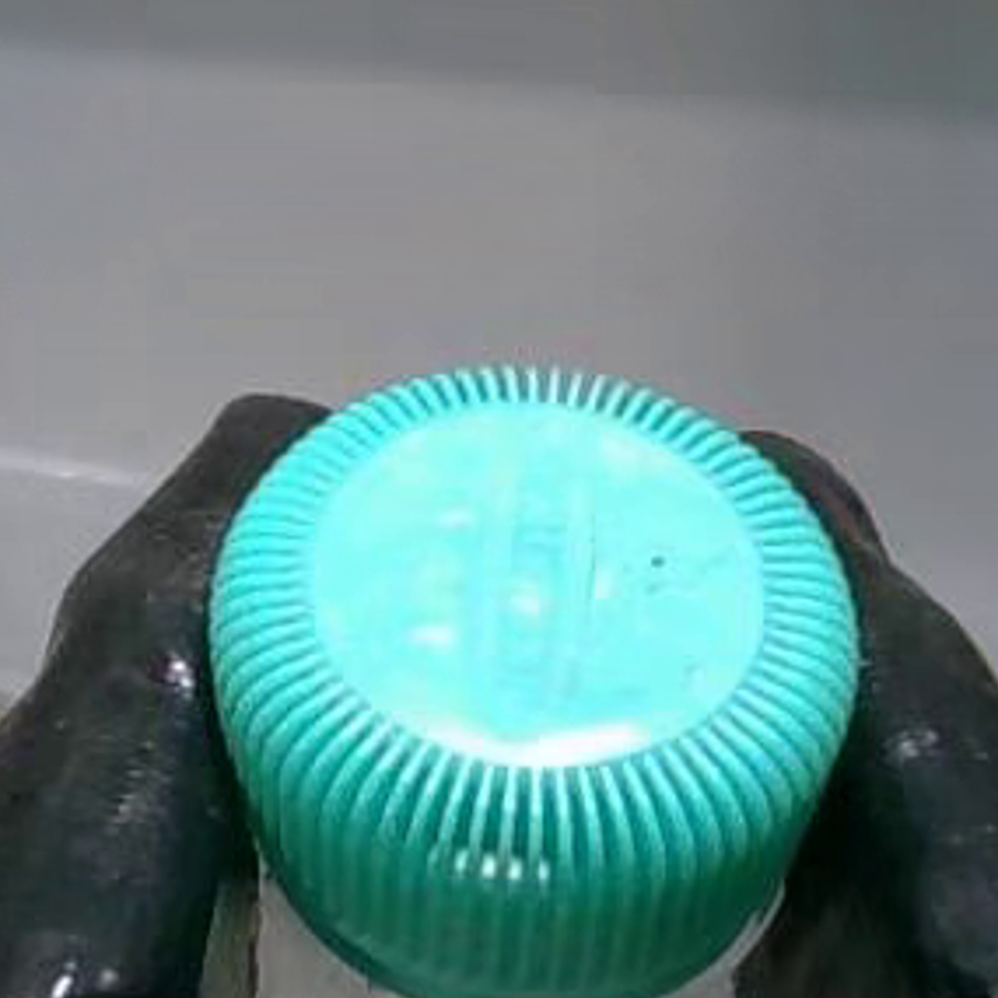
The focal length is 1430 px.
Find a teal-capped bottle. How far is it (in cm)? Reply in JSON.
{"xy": [530, 625], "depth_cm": 6.8}
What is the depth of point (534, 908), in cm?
6.4
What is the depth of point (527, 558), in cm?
7.1
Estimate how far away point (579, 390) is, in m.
0.079
